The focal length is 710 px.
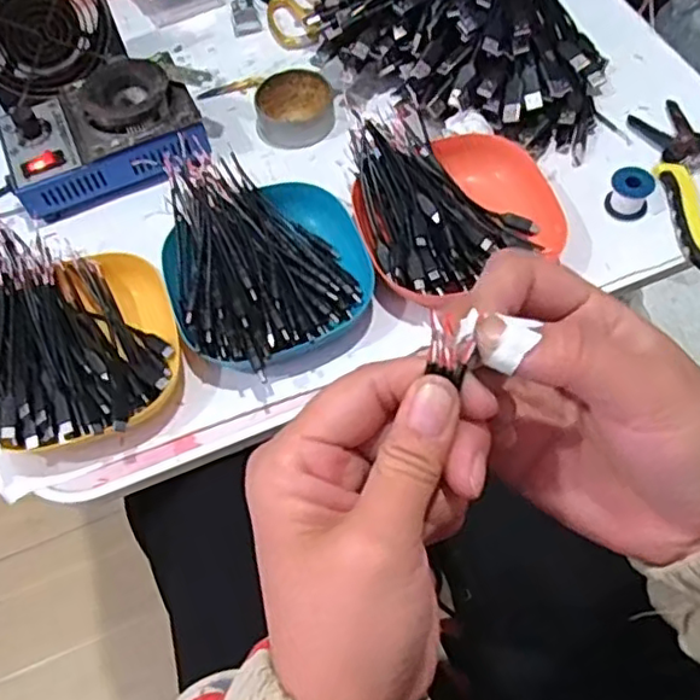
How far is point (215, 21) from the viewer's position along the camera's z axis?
681 mm

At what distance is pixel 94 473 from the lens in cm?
45.4

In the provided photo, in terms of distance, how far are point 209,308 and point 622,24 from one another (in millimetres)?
444

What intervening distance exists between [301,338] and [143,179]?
203mm

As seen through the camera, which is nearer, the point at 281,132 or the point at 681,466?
the point at 681,466

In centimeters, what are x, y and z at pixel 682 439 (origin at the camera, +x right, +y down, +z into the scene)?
(10.4, 2.8, 22.3)

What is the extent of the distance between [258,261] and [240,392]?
0.091 m

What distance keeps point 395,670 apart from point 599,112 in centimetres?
50.0

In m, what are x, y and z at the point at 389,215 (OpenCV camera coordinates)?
(0.027, -0.093, 0.495)

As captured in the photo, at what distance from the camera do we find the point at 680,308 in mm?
1025

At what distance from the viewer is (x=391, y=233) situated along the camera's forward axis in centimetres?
49.0

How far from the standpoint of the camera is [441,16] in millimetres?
563

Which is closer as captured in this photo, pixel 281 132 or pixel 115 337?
pixel 115 337

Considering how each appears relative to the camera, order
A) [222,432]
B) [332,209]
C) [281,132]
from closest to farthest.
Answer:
[222,432] < [332,209] < [281,132]

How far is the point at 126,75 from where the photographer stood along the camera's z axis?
565 mm

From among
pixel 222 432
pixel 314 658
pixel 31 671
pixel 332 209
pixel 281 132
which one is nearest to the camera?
pixel 314 658

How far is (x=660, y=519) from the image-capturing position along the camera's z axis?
0.815ft

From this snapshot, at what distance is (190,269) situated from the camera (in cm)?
48.9

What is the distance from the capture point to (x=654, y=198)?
1.738ft

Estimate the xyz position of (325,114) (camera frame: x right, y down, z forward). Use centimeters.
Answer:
(-2.1, -19.8, 59.8)

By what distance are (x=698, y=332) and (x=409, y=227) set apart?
0.709 m

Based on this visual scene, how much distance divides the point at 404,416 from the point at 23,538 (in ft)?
2.902
